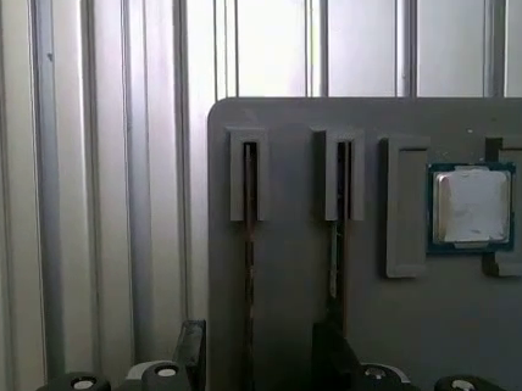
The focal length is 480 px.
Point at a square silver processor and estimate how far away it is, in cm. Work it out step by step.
Location: (471, 199)
Edge pixels: (471, 166), (471, 247)
Apparent span = 247 − 166 = 81 px
Real span ≈ 3.3 cm
Depth = focal length × real span ÷ apparent span = 480 × 3.3 ÷ 81 = 19.6 cm
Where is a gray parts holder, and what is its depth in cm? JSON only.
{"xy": [498, 316], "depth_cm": 20.9}
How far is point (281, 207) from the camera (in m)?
0.202
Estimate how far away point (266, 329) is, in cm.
20.6
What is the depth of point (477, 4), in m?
0.208
